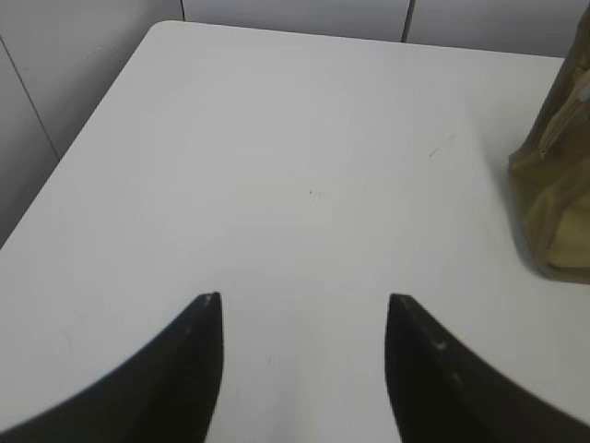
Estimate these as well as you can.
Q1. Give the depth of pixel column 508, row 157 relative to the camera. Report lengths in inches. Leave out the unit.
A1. 18.9

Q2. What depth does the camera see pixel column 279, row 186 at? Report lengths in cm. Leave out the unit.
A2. 46.6

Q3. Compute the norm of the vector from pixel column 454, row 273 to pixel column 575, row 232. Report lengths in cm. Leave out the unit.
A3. 10.1

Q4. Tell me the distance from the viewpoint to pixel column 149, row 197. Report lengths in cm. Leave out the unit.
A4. 44.9

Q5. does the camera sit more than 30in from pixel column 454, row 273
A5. No.

